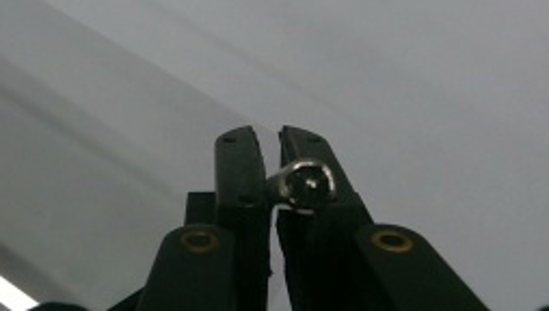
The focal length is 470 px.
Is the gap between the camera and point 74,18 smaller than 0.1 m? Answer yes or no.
No

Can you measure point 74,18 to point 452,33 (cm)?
17.9 cm

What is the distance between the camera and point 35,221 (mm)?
172 mm

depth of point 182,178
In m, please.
0.189 m

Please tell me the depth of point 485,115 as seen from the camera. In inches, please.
8.9 in

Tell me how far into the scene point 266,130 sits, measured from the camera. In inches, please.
7.9 in

